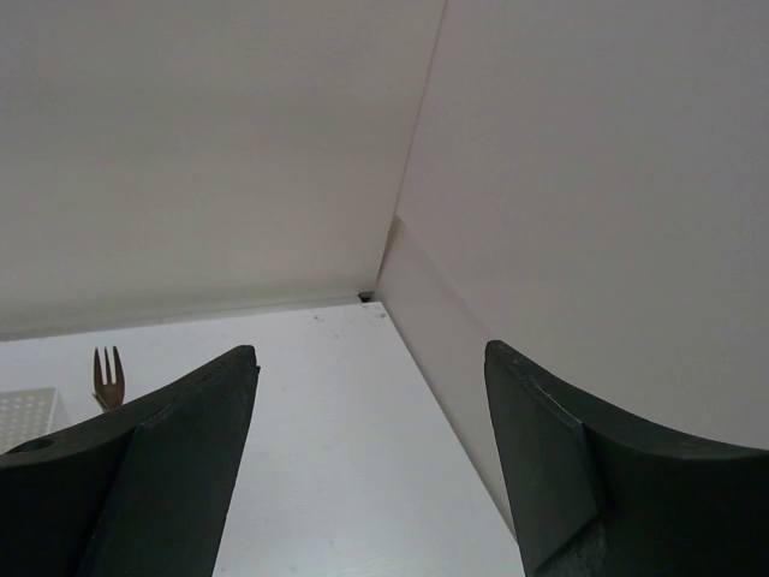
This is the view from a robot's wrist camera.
To line the gripper up with the fork, it needs to move 23.8cm left.
The remaining forward travel before the fingers are even with the fork is 11.6cm.
